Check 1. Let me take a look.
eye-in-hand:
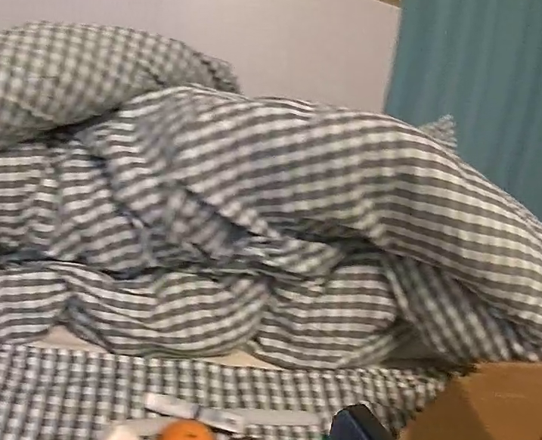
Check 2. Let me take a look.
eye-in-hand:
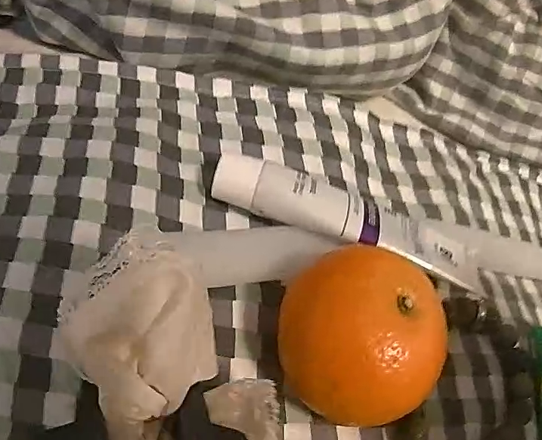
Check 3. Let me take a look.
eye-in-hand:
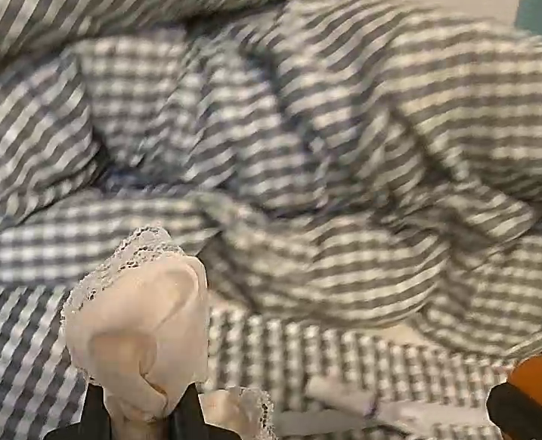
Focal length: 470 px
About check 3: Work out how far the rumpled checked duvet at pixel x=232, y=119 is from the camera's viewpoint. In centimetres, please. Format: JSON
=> {"answer_cm": 40.0}
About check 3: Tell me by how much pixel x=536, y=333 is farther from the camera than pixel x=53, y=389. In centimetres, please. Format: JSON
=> {"answer_cm": 14.4}
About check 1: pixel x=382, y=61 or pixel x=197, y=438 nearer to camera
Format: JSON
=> {"answer": "pixel x=197, y=438"}
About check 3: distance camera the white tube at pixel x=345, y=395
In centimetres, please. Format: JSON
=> {"answer_cm": 36.4}
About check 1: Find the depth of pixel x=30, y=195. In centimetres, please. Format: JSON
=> {"answer_cm": 49.7}
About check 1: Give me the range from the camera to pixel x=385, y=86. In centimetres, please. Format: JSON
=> {"answer_cm": 143.6}
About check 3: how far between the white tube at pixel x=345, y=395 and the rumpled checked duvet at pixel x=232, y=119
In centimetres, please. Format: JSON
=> {"answer_cm": 24.9}
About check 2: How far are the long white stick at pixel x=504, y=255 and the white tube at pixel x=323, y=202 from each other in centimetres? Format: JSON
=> {"answer_cm": 11.9}
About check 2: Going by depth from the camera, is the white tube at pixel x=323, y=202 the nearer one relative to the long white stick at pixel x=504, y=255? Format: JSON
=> {"answer": true}
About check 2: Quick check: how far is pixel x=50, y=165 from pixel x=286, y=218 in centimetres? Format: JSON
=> {"answer_cm": 9.1}
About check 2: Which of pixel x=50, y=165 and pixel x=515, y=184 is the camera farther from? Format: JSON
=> {"answer": "pixel x=515, y=184"}
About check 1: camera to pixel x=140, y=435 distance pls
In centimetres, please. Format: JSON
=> {"answer_cm": 43.1}
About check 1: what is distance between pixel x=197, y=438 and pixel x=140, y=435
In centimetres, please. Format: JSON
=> {"answer_cm": 6.8}
